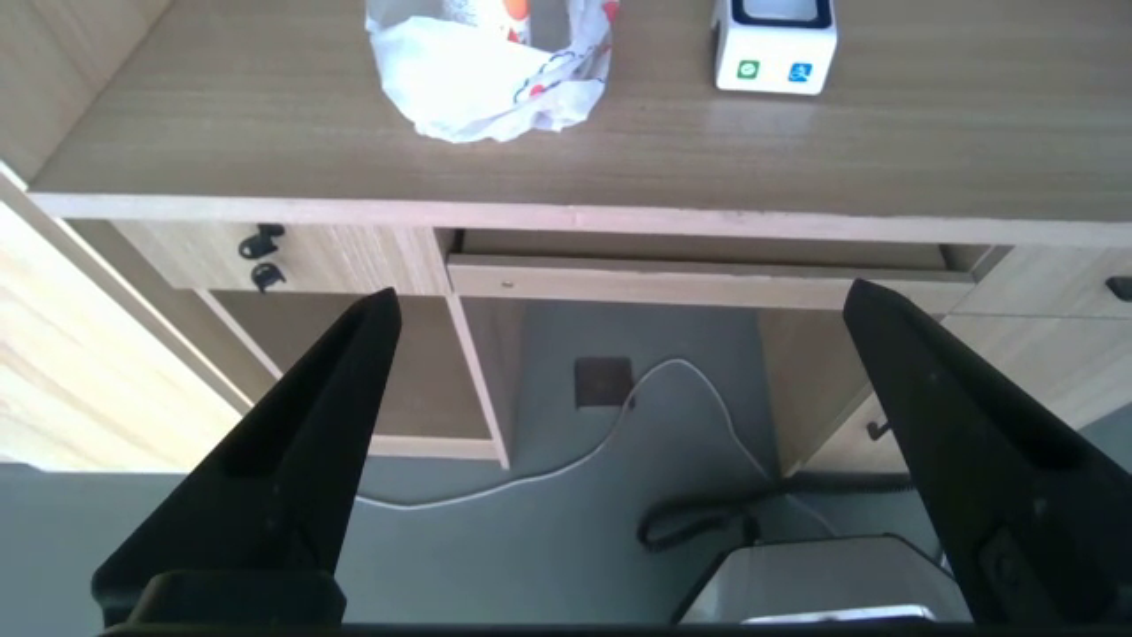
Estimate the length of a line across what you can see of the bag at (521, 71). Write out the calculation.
True size ≈ 19.5 cm
Endpoints: (377, 71), (609, 71)
Size in pixels = 609 − 377 = 232 px
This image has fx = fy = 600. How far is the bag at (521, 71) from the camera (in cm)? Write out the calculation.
Distance from the camera = focal length × true size ÷ size in pixels = 600 × 19.5 ÷ 232 = 50.4 cm
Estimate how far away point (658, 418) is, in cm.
114.9
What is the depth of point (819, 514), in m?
1.046
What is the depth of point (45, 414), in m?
0.854
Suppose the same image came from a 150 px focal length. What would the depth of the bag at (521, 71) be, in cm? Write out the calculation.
Distance from the camera = focal length × true size ÷ size in pixels = 150 × 19.5 ÷ 232 = 12.6 cm
